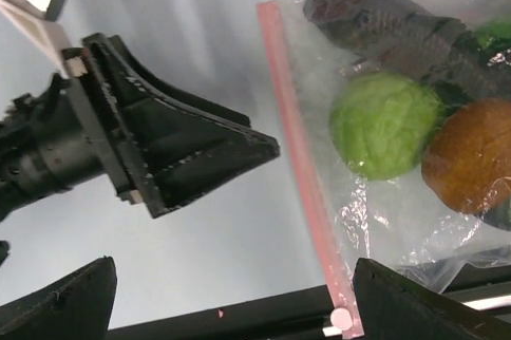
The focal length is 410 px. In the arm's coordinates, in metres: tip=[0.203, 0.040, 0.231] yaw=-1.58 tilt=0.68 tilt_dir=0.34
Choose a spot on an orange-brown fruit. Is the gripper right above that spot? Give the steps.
Orange-brown fruit: pixel (481, 153)
Where the gripper would land: (301, 178)
Offset right in the picture ≈ 0.110 m
Offset up in the picture ≈ 0.030 m
Picture right, in the arm's axes = (cos(yaw), sin(yaw)) = (cos(-1.58), sin(-1.58)) = (-0.009, -1.000)
Picture up, in the arm's axes = (-sin(yaw), cos(yaw)) = (1.000, -0.009)
Move = offset right × picture right + offset up × picture up = 0.110 × (-0.009, -1.000) + 0.030 × (1.000, -0.009) = (0.029, -0.110) m
Target = tip + move = (0.203, 0.040) + (0.029, -0.110) = (0.232, -0.070) m
Length of the move = √(0.029² + (-0.110)²) = 0.114 m
Lined up (within 0.02 m)? 0.114 ≥ 0.02, so no
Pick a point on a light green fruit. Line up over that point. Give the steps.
Light green fruit: pixel (382, 126)
Where the gripper would land: (301, 178)
Offset right in the picture ≈ 0.057 m
Offset up in the picture ≈ 0.045 m
Picture right, in the arm's axes = (cos(yaw), sin(yaw)) = (cos(-1.58), sin(-1.58)) = (-0.009, -1.000)
Picture up, in the arm's axes = (-sin(yaw), cos(yaw)) = (1.000, -0.009)
Move = offset right × picture right + offset up × picture up = 0.057 × (-0.009, -1.000) + 0.045 × (1.000, -0.009) = (0.044, -0.057) m
Target = tip + move = (0.203, 0.040) + (0.044, -0.057) = (0.247, -0.017) m
Length of the move = √(0.044² + (-0.057)²) = 0.072 m
Lined up before the move (within 0.02 m)? 0.072 ≥ 0.02, so no
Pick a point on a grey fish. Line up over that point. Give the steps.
Grey fish: pixel (401, 29)
Where the gripper would land: (301, 178)
Offset right in the picture ≈ 0.065 m
Offset up in the picture ≈ 0.105 m
Picture right, in the arm's axes = (cos(yaw), sin(yaw)) = (cos(-1.58), sin(-1.58)) = (-0.009, -1.000)
Picture up, in the arm's axes = (-sin(yaw), cos(yaw)) = (1.000, -0.009)
Move = offset right × picture right + offset up × picture up = 0.065 × (-0.009, -1.000) + 0.105 × (1.000, -0.009) = (0.104, -0.066) m
Target = tip + move = (0.203, 0.040) + (0.104, -0.066) = (0.307, -0.026) m
Length of the move = √(0.104² + (-0.066)²) = 0.123 m
Lined up before the move (within 0.02 m)? 0.123 ≥ 0.02, so no
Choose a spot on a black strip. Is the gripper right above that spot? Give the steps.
Black strip: pixel (211, 334)
Where the gripper would land: (301, 178)
Offset right in the picture ≈ -0.091 m
Offset up in the picture ≈ -0.173 m
Picture right, in the arm's axes = (cos(yaw), sin(yaw)) = (cos(-1.58), sin(-1.58)) = (-0.009, -1.000)
Picture up, in the arm's axes = (-sin(yaw), cos(yaw)) = (1.000, -0.009)
Move = offset right × picture right + offset up × picture up = -0.091 × (-0.009, -1.000) + (-0.173) × (1.000, -0.009) = (-0.172, 0.093) m
Target = tip + move = (0.203, 0.040) + (-0.172, 0.093) = (0.031, 0.133) m
Length of the move = √((-0.172)² + 0.093²) = 0.196 m
Lined up (within 0.02 m)? 0.196 ≥ 0.02, so no
